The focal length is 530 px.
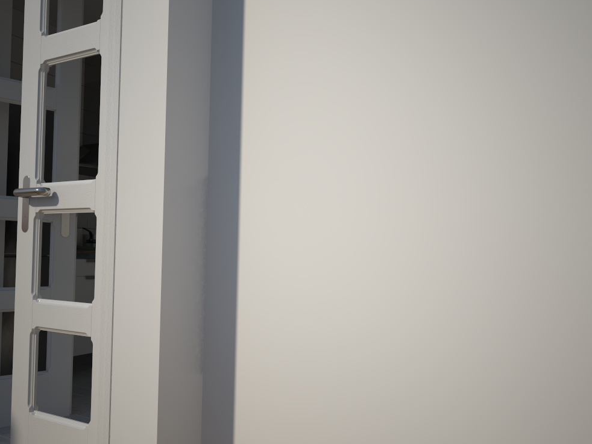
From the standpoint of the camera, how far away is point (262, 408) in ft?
5.46

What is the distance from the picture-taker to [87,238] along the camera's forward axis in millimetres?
4064

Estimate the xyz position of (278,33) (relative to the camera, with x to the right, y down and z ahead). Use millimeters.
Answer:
(-56, -599, 1723)

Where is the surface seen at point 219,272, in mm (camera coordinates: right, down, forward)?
(-255, 167, 1780)

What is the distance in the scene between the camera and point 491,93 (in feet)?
4.54

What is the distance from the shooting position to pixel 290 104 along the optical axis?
1.68m

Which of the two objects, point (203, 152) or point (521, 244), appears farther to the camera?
point (203, 152)

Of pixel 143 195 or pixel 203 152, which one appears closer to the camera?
pixel 143 195

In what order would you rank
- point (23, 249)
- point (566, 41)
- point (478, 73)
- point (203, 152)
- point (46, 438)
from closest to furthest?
1. point (566, 41)
2. point (478, 73)
3. point (203, 152)
4. point (46, 438)
5. point (23, 249)

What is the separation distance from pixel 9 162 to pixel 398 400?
2699mm

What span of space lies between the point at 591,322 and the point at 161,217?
120cm

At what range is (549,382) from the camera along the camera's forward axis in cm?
127

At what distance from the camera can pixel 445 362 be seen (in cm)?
139

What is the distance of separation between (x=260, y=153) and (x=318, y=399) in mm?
785

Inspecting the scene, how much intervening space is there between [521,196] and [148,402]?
122 centimetres

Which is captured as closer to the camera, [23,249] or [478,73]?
[478,73]

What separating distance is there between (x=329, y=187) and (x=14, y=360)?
1.42 metres

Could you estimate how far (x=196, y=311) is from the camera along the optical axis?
177 cm

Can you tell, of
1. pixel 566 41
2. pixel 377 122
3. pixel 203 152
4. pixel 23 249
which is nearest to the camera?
pixel 566 41

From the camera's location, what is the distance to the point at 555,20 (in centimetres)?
132

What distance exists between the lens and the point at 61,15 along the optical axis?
9.10ft

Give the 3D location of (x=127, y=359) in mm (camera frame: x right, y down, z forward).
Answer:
(-534, 437, 1679)

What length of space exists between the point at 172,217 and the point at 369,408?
0.82 m
